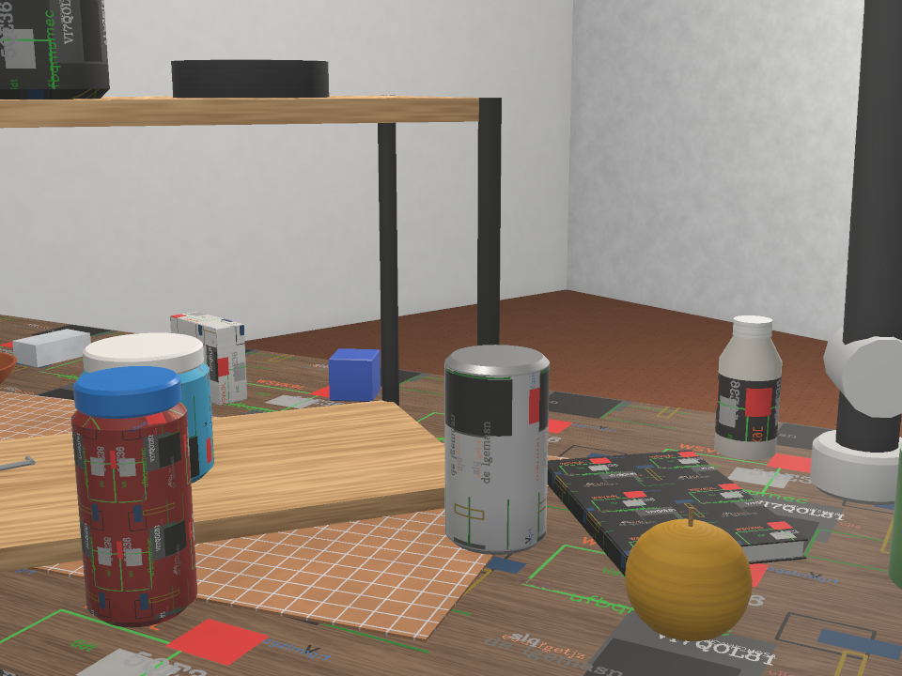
Q: How far would I have to move to get from the can at (496,448) to the book at (663,495) in a straight line?
[A] 56.6 cm [B] 29.2 cm [C] 15.0 cm [D] 109.9 cm
A: [C]
Q: The point at (757,7) nearer to the lens than the book at (663,495)?
[A] No [B] Yes
A: [A]
Q: Can you tell if the block at (51,347) is closer to the camera than the can at (496,448)?
[A] No [B] Yes
A: [A]
Q: Find the depth of the point at (754,481).
[A] 23.0 cm [B] 43.4 cm [C] 81.9 cm
A: [C]
Q: Is the point at (724,420) nearer the camera than the point at (665,99), or is it the reverse?
[A] the point at (665,99) [B] the point at (724,420)
A: [B]
